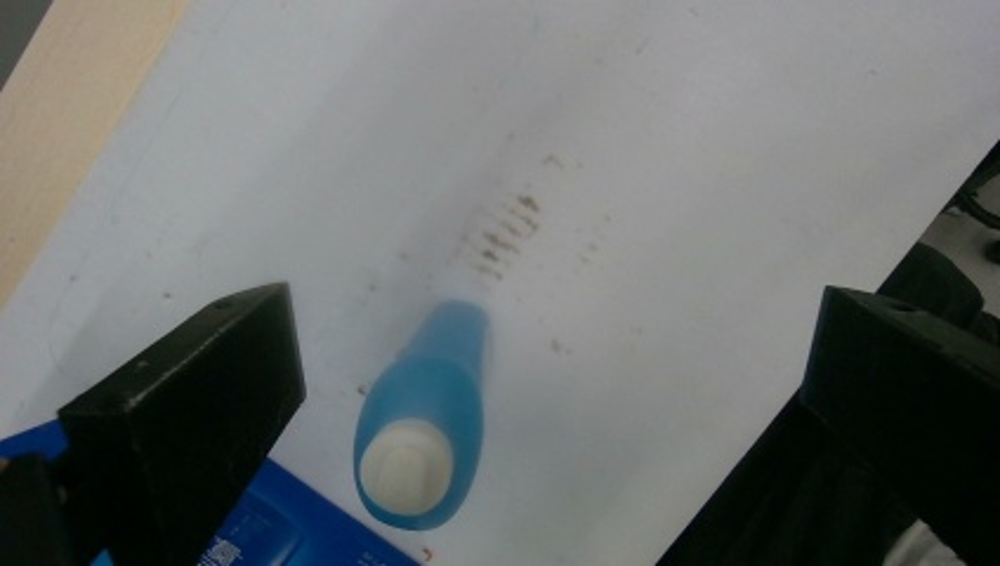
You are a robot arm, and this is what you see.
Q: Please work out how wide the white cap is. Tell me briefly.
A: 32 mm or so.
